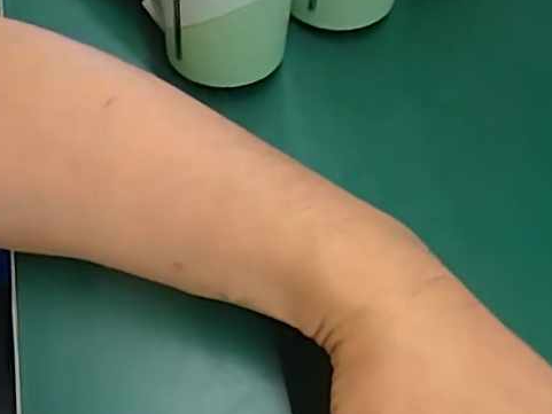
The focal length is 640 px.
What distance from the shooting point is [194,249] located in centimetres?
23.1

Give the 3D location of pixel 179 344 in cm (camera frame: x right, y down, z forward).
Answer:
(-4.4, 6.2, 28.1)

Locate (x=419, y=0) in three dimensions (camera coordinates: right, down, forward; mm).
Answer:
(80, -119, 400)

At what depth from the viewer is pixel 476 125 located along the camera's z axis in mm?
412

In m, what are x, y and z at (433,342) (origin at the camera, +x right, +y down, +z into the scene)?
(0.048, 0.043, 0.209)

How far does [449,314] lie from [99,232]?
0.128 m

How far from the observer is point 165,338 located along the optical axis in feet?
0.922

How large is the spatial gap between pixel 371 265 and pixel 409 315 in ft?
0.065

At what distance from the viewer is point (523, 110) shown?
0.412 m

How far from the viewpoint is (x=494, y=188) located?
0.416 m

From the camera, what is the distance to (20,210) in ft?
0.802

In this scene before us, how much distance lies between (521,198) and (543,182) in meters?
0.015

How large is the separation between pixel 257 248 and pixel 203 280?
0.031 metres

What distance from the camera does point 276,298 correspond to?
0.234 m

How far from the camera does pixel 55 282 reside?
28.0 centimetres

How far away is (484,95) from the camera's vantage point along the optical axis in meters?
0.409

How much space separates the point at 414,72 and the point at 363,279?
0.211 meters
